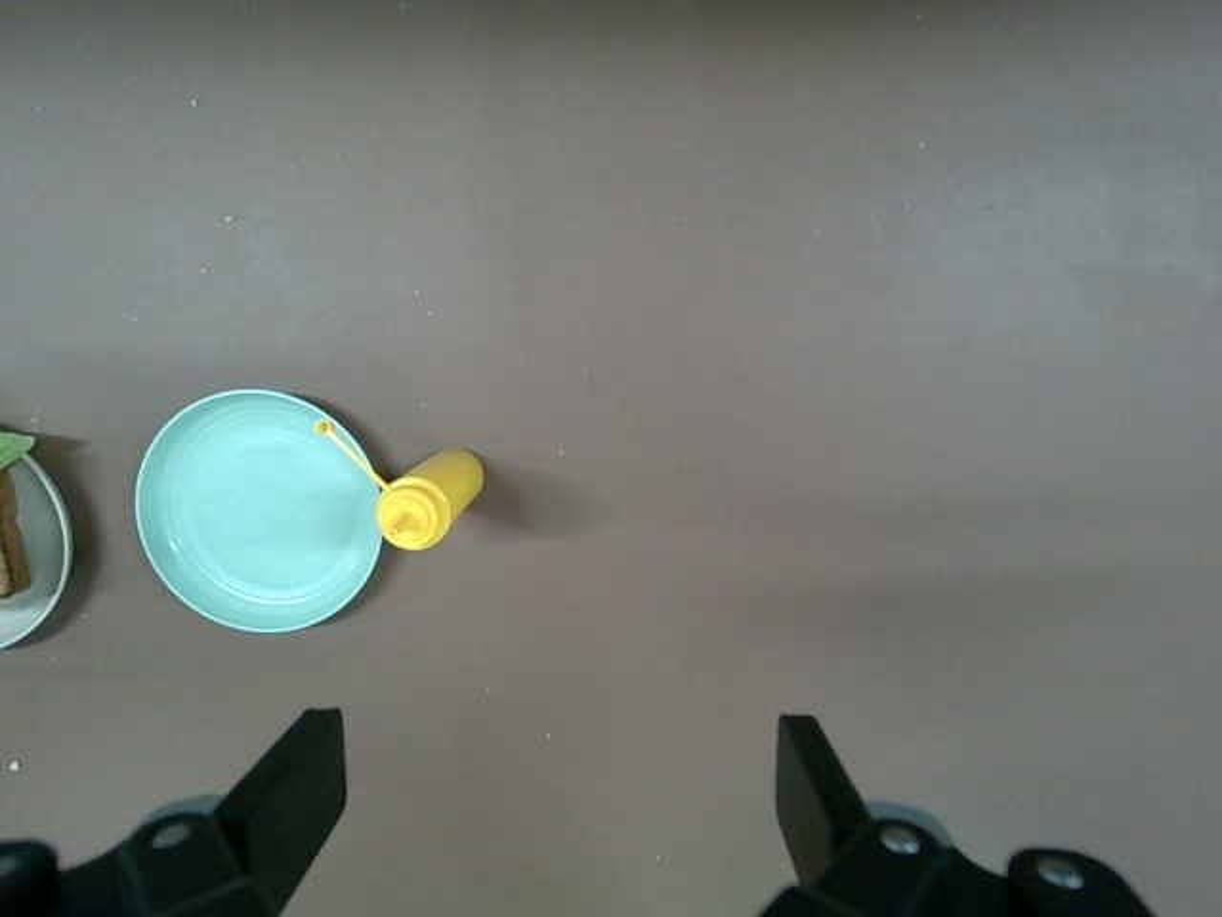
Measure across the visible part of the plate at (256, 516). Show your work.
Physical span: about 19.6 cm
Edges: (258, 390), (258, 631)
Span in the image = 631 - 390 = 241 px
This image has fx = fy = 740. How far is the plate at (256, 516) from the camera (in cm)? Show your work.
Distance = focal length * physical span / span in the image = 740 * 19.6 / 241 = 60.2 cm
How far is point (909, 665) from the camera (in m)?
0.635
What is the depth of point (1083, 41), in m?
0.563
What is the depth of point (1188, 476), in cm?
61.3
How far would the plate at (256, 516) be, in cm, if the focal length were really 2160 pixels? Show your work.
Distance = focal length * physical span / span in the image = 2160 * 19.6 / 241 = 175.7 cm
